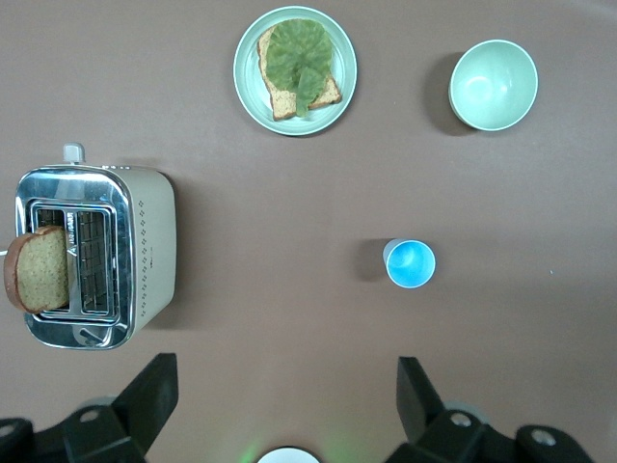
1. You're looking through the wrist camera. How would you move to aim straight at the toaster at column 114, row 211, in centimetres?
left by 24.7 centimeters; up by 6.5 centimeters
2. Moving forward 80 centimeters along where it's aimed, does the hand stay short of the toaster? Return a boolean.
false
